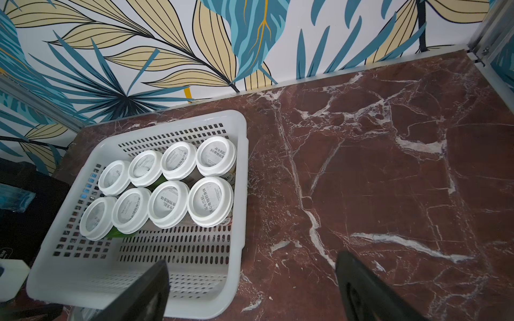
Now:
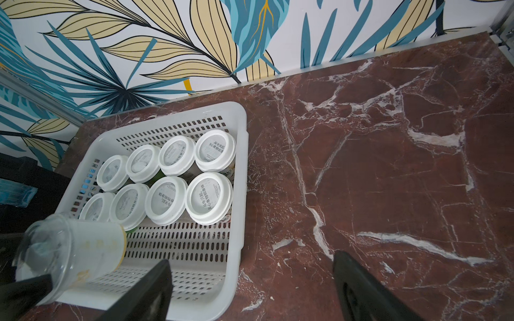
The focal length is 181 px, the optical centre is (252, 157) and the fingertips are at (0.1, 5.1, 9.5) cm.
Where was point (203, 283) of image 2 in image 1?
[204, 284]
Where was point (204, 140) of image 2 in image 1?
[206, 146]
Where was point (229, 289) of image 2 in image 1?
[230, 288]
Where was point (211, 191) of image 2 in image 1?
[212, 195]
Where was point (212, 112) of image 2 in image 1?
[213, 119]
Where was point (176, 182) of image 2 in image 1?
[178, 186]
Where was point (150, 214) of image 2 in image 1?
[152, 217]
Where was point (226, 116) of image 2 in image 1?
[227, 124]
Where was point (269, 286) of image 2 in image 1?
[267, 287]
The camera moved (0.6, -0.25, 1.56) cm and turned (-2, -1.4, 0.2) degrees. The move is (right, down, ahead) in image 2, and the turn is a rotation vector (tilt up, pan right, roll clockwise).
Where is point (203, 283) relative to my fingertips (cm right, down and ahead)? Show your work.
In image 1: (204, 284)
Lens distortion: small
Corrected for the turn = (204, 284) rotated by (2, 1.4, -0.2) degrees = (210, 274)
Disparity in y = 274 - 283 = -9 px, too small to triangulate
Estimated depth ≈ 24.2 cm
Right of the camera ≈ -6.6 cm
Down from the camera ≈ 15.8 cm
Offset = (right, down, depth) - fingertips = (-6.6, 15.8, 24.2) - (0.1, 5.1, 9.5) = (-6.7, 10.7, 14.7) cm
Is that point where the fingertips would close? no
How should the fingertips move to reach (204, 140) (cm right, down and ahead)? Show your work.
In image 1: (206, 146)
Lens distortion: small
Corrected for the turn = (206, 146) rotated by (2, 1.4, -0.2) degrees = (211, 140)
Disparity in x = 211 - 204 = 7 px, too small to triangulate
Estimated depth ≈ 30.5 cm
Right of the camera = (x - centre x) * depth / focal length = (204 - 252) * 30.5 / 181 = -8.1 cm
Down from the camera = (y - centre y) * depth / focal length = (140 - 157) * 30.5 / 181 = -2.9 cm
Offset = (right, down, depth) - fingertips = (-8.1, -2.9, 30.5) - (0.1, 5.1, 9.5) = (-8.2, -8.0, 21.0) cm
Is that point where the fingertips would close? no
